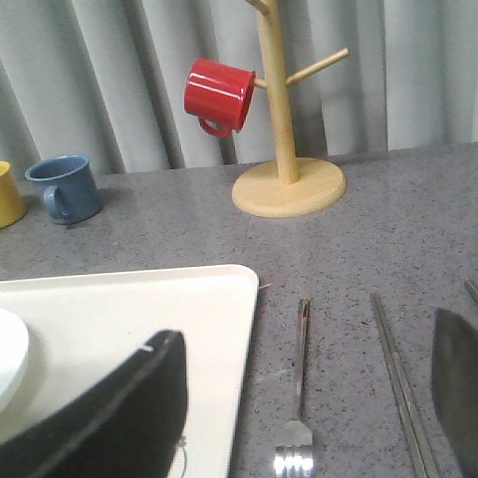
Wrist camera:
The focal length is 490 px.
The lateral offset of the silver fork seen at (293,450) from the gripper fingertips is 1 cm left.
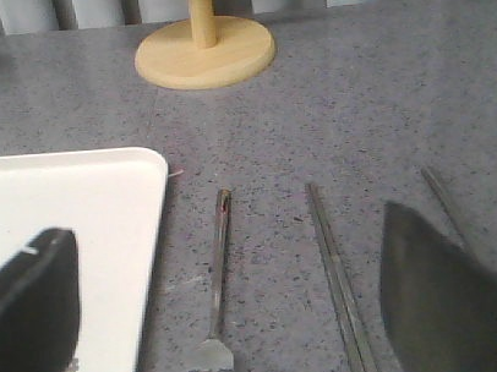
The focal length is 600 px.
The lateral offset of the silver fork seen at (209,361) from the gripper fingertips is 1 cm left.
